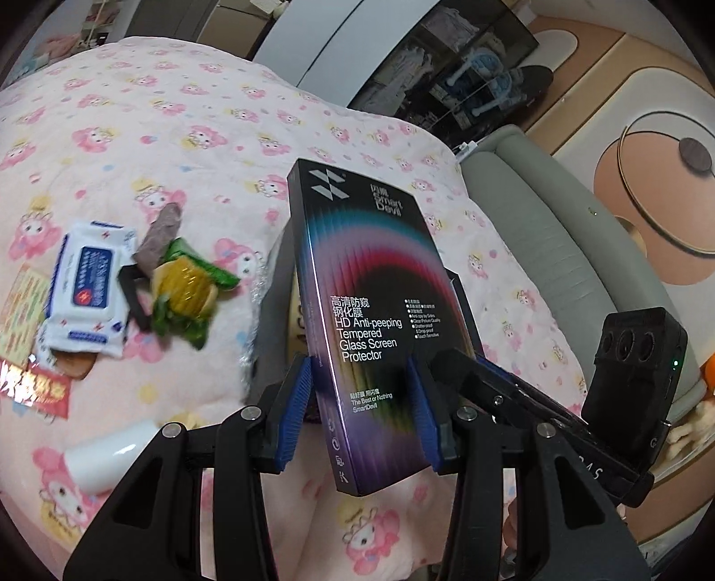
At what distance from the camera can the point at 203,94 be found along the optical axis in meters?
0.502

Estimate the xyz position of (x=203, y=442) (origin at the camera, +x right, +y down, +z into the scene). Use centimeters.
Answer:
(-4.6, 4.5, 6.4)

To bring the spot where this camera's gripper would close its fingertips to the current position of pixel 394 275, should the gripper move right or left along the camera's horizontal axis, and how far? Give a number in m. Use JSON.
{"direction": "right", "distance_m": 0.020}

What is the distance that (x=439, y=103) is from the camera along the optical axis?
5.387 ft

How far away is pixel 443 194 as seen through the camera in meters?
0.834

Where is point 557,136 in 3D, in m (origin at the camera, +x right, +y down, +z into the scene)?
(1.097, -0.844, 1.009)

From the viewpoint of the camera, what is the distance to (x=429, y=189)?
32.89 inches

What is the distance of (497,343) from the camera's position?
1.735 ft

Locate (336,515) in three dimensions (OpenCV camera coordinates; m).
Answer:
(-0.020, 0.229, 0.213)

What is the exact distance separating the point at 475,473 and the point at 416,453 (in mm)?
62

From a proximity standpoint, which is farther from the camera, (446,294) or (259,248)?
(259,248)

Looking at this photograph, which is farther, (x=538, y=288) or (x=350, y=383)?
(x=538, y=288)

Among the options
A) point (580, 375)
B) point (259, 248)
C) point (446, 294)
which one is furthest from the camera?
point (580, 375)

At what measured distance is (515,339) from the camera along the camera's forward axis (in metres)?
0.573

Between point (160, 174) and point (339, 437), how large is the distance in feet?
1.441

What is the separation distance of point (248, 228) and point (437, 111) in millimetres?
2000

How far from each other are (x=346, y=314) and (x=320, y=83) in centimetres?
199.2

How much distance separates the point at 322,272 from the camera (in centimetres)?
12.1

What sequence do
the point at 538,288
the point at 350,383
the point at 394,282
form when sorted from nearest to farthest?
the point at 350,383 → the point at 394,282 → the point at 538,288

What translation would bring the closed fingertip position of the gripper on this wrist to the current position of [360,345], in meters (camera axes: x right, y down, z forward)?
(0.002, -0.012, -0.015)

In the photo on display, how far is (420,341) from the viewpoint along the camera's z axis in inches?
5.32

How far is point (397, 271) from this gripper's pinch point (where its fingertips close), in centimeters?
5.3

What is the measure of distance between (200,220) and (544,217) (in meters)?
1.143

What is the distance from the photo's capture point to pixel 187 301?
226 millimetres

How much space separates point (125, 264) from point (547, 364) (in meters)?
0.821

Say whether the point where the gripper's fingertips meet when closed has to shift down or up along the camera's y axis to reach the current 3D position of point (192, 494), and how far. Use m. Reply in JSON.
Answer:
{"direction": "down", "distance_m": 0.021}

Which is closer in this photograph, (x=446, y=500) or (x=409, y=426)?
(x=409, y=426)
